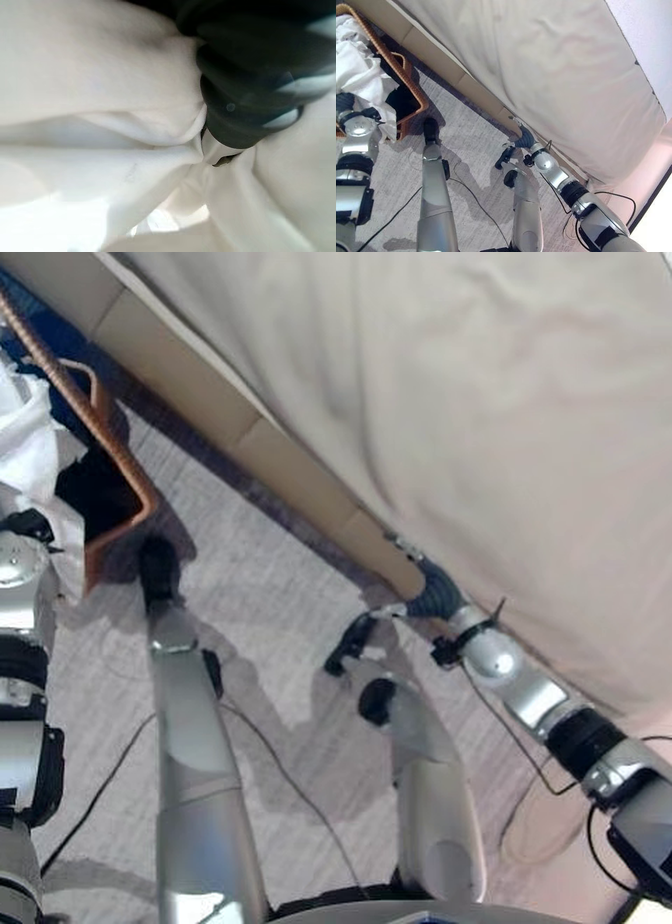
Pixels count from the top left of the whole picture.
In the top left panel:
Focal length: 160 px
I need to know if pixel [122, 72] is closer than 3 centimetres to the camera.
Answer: no
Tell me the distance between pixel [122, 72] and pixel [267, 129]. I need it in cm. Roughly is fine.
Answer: 6
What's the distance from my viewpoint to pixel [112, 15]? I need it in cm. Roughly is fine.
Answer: 6
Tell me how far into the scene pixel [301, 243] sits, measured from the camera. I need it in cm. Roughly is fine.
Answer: 7
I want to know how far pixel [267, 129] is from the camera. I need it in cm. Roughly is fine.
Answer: 6
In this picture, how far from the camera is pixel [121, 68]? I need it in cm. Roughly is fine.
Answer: 6
